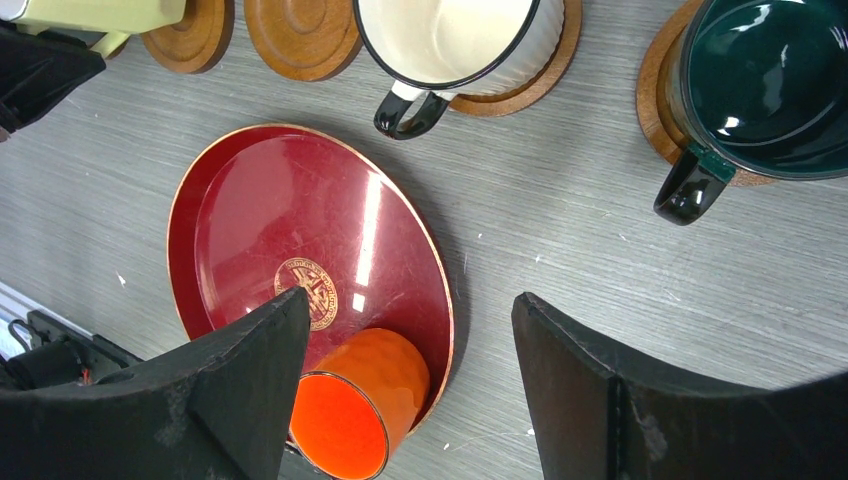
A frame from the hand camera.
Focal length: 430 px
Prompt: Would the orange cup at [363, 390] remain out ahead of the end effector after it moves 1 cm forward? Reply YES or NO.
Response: YES

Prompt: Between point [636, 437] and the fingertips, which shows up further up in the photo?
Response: the fingertips

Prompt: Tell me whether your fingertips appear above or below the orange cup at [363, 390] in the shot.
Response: above

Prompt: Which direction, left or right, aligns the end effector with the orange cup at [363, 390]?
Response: left

